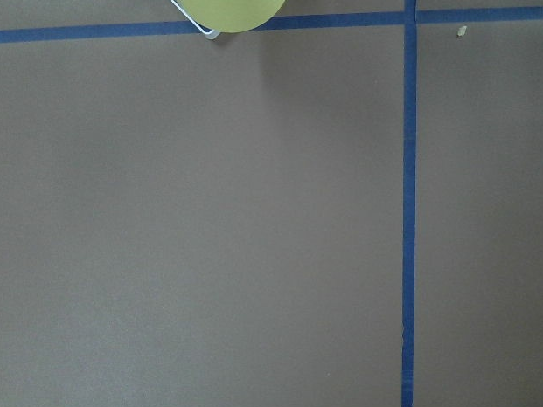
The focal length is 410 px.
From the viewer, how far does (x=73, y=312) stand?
36.1 cm

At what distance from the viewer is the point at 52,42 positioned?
1.096ft

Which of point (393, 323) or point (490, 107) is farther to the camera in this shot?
point (393, 323)

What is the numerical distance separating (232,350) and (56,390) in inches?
6.60

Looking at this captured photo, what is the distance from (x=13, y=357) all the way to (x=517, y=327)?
0.45 m

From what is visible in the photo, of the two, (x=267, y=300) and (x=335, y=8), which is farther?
(x=267, y=300)

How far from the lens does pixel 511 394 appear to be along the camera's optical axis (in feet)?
1.14

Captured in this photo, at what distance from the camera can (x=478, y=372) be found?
347 millimetres

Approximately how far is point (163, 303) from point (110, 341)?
2.37 inches

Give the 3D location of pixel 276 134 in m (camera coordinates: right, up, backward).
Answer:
(0.004, 0.056, -0.333)

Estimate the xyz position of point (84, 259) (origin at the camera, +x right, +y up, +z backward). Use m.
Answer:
(-0.163, -0.049, -0.355)

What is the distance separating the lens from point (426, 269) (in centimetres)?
33.9

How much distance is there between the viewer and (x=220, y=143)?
1.103 ft

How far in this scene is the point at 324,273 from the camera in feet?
1.13

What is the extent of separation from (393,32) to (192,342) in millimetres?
308

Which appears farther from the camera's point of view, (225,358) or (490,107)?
(225,358)

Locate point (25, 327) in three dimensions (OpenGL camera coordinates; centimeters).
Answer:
(-22.1, -11.2, -36.5)

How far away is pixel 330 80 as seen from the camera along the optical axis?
32.6 cm

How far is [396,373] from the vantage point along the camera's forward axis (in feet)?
1.15

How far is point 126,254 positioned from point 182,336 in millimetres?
87

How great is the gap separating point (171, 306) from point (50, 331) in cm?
11.4
